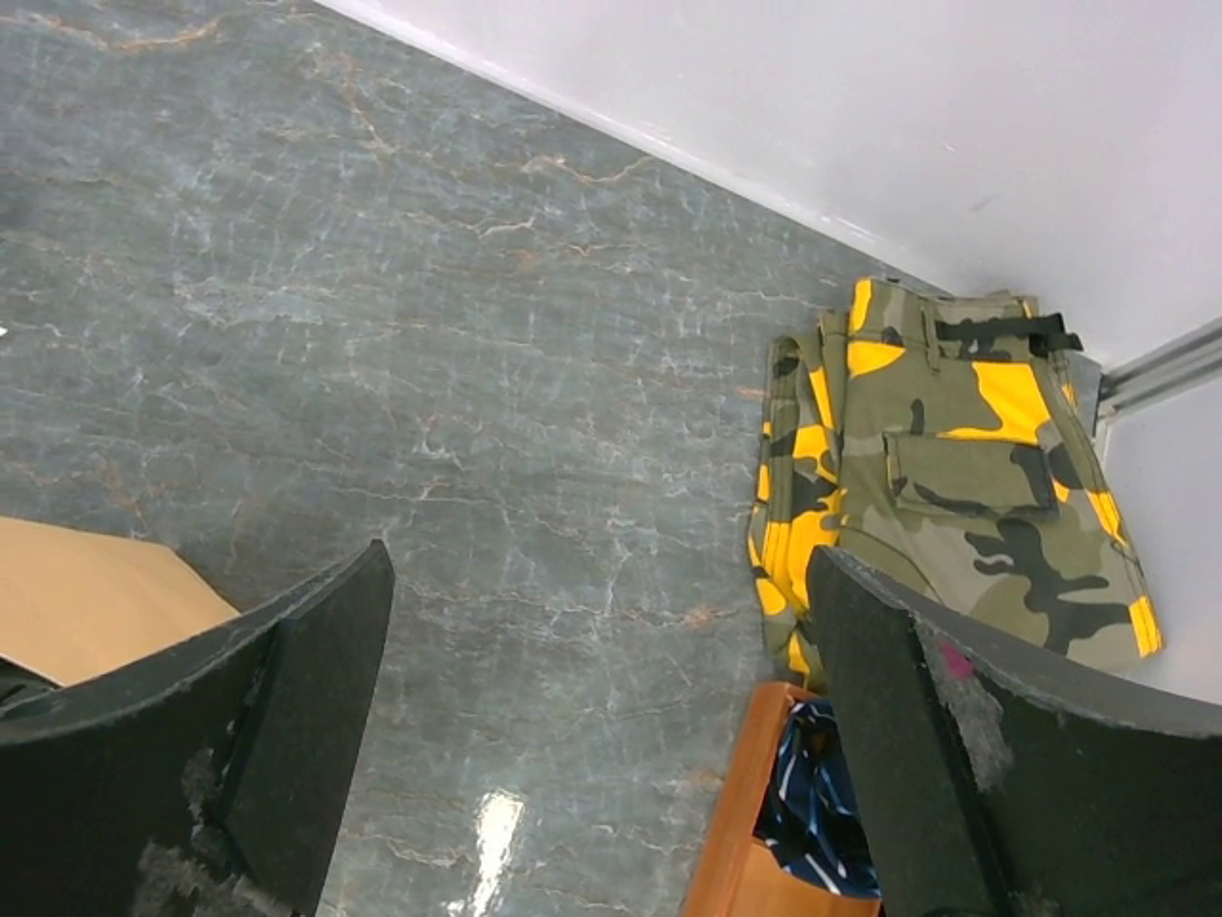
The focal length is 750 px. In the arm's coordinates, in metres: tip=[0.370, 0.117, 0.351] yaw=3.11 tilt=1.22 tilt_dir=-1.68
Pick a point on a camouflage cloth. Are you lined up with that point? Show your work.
Camouflage cloth: pixel (927, 449)
Going straight down, the gripper lands at: (496, 675)
Gap right in the image ≈ 0.289 m
Gap up in the image ≈ 0.151 m
Image right, in the arm's axes = (cos(yaw), sin(yaw)) = (cos(3.11), sin(3.11)) = (-1.000, 0.032)
Image up, in the arm's axes = (-sin(yaw), cos(yaw)) = (-0.032, -1.000)
Move = gap right × image right + gap up × image up = 0.289 × (-1.000, 0.032) + 0.151 × (-0.032, -1.000) = (-0.294, -0.142) m
Goal = tip + move = (0.370, 0.117) + (-0.294, -0.142) = (0.076, -0.025) m
Length of the move = √((-0.294)² + (-0.142)²) = 0.326 m
Lined up (within 0.02 m)? 0.326 ≥ 0.02, so no
